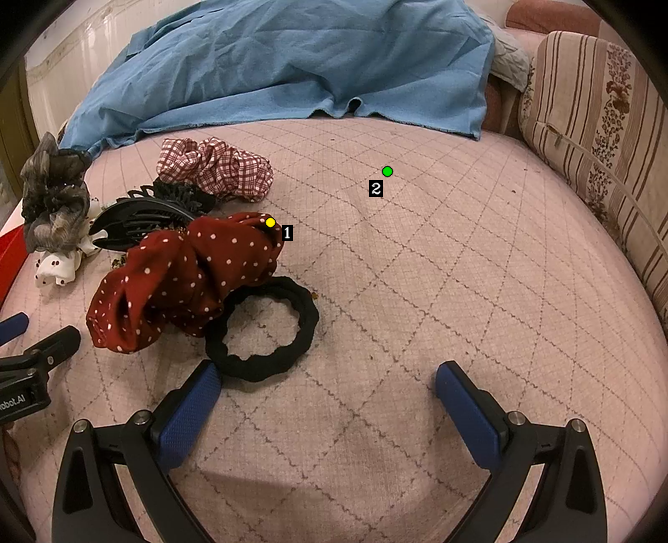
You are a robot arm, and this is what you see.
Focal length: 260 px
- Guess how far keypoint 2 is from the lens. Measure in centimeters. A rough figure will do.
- 22cm
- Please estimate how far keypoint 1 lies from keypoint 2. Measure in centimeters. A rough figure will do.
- 16cm
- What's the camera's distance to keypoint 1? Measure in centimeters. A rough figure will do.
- 10cm
